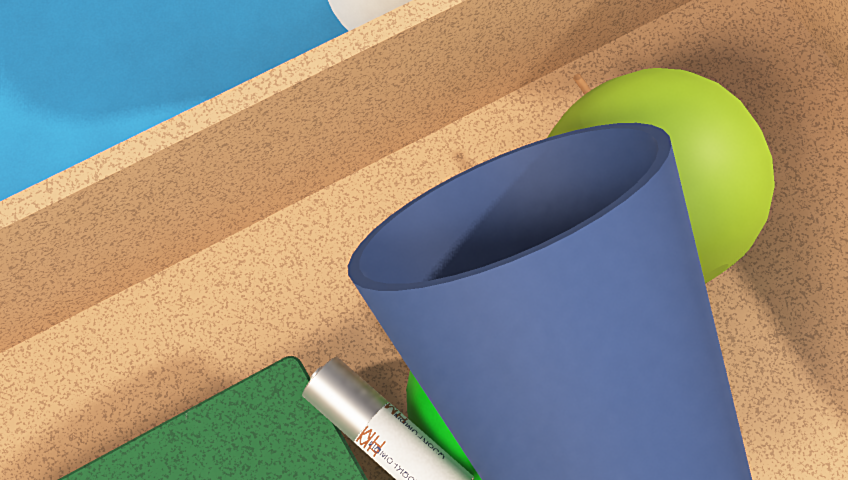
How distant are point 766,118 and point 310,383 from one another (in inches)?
7.29

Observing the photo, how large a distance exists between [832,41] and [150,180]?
0.229 meters

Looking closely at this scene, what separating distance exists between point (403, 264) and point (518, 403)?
0.193ft

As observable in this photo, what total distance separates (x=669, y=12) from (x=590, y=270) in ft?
0.698

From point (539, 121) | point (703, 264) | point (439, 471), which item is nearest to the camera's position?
point (439, 471)

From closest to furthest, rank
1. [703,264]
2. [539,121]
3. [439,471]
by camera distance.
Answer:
[439,471] → [703,264] → [539,121]

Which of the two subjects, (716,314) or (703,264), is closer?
(703,264)

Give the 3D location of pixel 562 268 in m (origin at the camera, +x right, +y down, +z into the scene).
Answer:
(0.028, 0.006, 0.281)

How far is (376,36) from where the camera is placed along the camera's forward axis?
1.267ft

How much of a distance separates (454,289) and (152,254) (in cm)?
16.6

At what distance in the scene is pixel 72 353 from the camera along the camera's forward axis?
427 mm

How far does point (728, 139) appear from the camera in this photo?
0.380 m

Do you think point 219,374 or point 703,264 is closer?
point 703,264

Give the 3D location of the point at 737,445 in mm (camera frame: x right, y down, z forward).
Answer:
(73, 48, 322)

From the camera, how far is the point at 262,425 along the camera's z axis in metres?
0.379

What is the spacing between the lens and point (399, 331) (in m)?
0.303

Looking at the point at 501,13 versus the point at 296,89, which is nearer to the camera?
the point at 296,89

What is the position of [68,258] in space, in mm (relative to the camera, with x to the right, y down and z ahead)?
(-102, 5, 398)

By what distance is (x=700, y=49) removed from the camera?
46.6cm

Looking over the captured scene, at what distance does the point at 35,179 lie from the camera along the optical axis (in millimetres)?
453

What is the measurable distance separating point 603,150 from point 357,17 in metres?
0.147

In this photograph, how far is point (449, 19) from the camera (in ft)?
1.296

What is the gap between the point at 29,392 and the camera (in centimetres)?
42.2
